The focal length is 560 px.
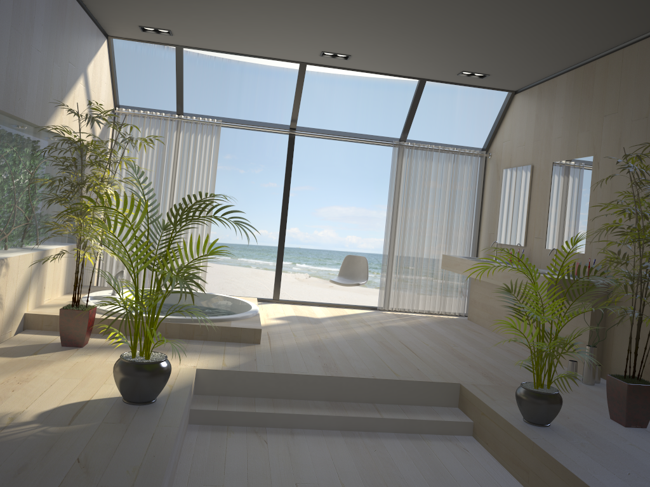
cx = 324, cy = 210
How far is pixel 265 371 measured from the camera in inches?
149

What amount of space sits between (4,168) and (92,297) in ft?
5.64

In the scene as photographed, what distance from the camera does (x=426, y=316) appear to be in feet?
22.4

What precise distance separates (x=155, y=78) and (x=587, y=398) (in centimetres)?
1455

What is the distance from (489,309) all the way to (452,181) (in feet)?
5.37

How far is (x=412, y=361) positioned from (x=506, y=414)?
3.82 feet

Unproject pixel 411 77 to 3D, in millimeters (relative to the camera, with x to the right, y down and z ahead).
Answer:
(977, -1498, 6334)

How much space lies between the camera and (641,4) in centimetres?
388

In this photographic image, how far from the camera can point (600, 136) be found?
4.87 m

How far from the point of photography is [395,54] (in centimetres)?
555

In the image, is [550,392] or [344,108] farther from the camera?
[344,108]

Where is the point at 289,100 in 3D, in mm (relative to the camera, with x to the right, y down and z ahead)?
(-1072, -3330, 17099)

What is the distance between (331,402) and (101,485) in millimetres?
1962

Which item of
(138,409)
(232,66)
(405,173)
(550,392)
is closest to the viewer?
(138,409)

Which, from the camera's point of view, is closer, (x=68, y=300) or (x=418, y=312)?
(x=68, y=300)

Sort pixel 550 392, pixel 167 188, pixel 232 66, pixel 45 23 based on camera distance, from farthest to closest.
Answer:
1. pixel 232 66
2. pixel 167 188
3. pixel 45 23
4. pixel 550 392

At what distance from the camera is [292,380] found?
3.80 metres

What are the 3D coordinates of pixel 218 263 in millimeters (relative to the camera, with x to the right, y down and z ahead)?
(-3176, 1595, 16688)

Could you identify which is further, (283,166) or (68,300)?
(283,166)

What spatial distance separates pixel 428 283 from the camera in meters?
6.94

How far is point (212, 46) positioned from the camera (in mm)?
5893

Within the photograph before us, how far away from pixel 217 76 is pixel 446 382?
560 inches

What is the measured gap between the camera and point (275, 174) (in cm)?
1703
